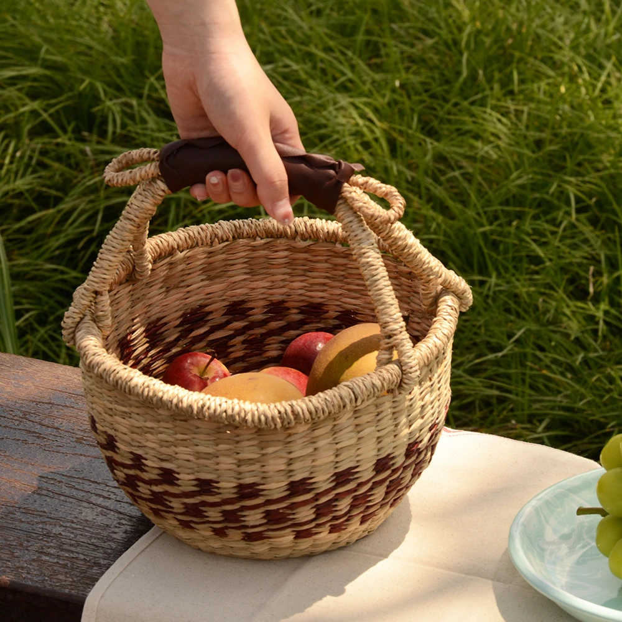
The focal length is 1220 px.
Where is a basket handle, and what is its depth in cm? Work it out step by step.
Position in the image: (311, 186)
Edges: (122, 214), (467, 286)
Apparent size = √((467 − 122)² + (286 − 214)²) = 352 px
Real size ≈ 28.0 cm
Depth = focal length × real size / apparent size = 1220 × 28.0 / 352 = 97.0 cm
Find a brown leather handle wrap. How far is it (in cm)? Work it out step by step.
Position in the image: (225, 157)
Edges: (160, 157), (359, 170)
Apparent size = √((359 − 160)² + (170 − 157)²) = 199 px
Real size ≈ 15.7 cm
Depth = focal length × real size / apparent size = 1220 × 15.7 / 199 = 96.3 cm
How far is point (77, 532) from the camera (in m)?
1.026
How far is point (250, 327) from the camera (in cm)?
124.6
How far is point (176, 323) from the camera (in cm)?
119.9
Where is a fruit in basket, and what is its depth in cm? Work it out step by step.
Position in the image: (254, 387)
Edges: (203, 389), (299, 390)
Apparent size = √((299 − 203)² + (390 − 389)²) = 96 px
Real size ≈ 7.8 cm
Depth = focal length × real size / apparent size = 1220 × 7.8 / 96 = 99.1 cm
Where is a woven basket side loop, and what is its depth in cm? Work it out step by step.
Position in the image: (379, 293)
Edges: (344, 186), (411, 388)
Apparent size = √((411 − 344)² + (388 − 186)²) = 213 px
Real size ≈ 16.4 cm
Depth = focal length × real size / apparent size = 1220 × 16.4 / 213 = 93.9 cm
